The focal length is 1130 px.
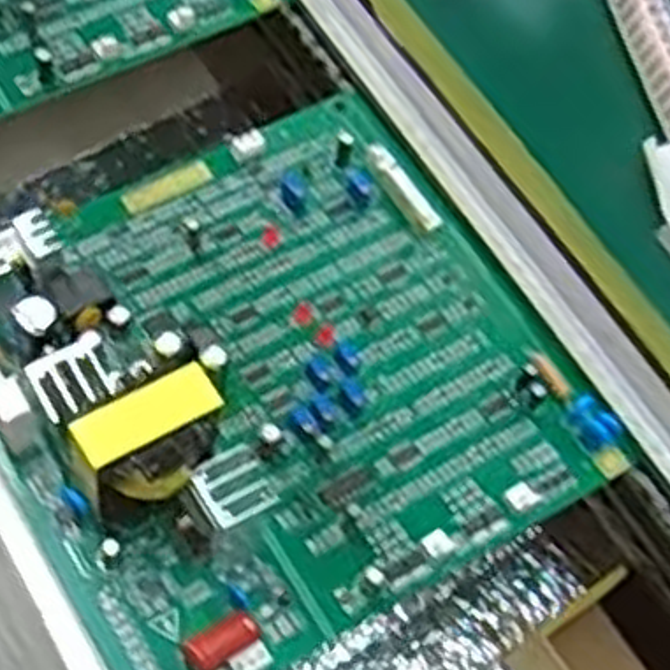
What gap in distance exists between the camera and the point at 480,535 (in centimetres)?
36.9

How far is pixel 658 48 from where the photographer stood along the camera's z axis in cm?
44.9

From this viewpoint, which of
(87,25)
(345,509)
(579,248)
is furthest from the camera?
(87,25)

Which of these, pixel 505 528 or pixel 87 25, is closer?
pixel 505 528

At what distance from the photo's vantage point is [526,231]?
1.353 feet

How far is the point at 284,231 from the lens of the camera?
1.361 ft

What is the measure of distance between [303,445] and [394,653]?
0.12m

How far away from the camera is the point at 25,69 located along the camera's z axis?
17.05 inches

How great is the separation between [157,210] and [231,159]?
1.40 inches

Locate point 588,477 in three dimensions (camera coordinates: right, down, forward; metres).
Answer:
(0.084, 0.048, 0.385)

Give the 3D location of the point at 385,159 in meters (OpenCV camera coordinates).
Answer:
(0.018, -0.064, 0.433)

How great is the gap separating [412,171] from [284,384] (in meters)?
0.10

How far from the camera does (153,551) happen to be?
1.147 ft

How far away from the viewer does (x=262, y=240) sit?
0.41m

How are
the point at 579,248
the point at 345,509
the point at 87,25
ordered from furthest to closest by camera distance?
1. the point at 87,25
2. the point at 579,248
3. the point at 345,509

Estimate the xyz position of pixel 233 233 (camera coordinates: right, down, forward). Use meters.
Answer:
(-0.037, -0.036, 0.411)

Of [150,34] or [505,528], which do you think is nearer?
[505,528]

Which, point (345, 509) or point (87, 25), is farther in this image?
point (87, 25)

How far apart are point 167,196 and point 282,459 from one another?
111 mm

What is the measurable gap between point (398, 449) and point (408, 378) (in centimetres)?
2.7

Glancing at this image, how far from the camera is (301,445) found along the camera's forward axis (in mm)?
375

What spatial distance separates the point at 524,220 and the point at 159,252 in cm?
12.9

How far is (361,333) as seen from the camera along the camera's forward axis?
0.40 metres
